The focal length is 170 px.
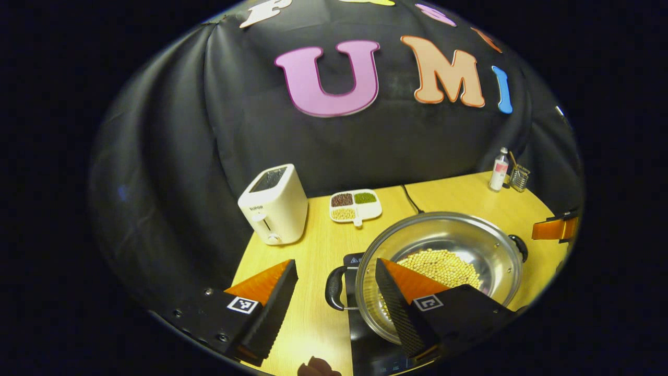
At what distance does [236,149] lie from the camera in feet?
1.507

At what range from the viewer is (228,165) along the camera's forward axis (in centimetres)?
45.9

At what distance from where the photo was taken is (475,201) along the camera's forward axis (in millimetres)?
406

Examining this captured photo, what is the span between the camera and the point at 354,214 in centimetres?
45.8

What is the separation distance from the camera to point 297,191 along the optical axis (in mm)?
447

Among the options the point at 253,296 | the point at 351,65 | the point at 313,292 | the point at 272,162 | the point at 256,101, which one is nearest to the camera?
the point at 253,296

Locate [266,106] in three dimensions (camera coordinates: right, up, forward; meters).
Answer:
(-0.202, 0.288, 0.408)

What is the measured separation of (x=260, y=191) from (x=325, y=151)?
25.2 centimetres

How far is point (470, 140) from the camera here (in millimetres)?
448

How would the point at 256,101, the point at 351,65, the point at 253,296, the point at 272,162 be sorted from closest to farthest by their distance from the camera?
the point at 253,296 < the point at 351,65 < the point at 256,101 < the point at 272,162

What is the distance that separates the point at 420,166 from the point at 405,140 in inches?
5.00

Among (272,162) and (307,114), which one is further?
(272,162)

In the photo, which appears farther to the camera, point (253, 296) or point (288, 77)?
point (288, 77)

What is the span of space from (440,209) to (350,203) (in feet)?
0.912

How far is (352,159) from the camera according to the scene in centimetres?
52.3

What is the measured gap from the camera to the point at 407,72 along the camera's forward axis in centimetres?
33.0

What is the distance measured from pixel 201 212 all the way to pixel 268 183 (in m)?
0.243

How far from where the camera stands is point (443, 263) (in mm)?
222

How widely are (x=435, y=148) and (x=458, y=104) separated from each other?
21.3 centimetres

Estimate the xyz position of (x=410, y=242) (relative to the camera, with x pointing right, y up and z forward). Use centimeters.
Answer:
(13.5, -10.3, 26.2)

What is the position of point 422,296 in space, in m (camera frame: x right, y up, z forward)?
(0.050, -0.068, 0.067)

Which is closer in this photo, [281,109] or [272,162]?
[281,109]

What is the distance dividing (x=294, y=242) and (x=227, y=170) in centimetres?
34.0
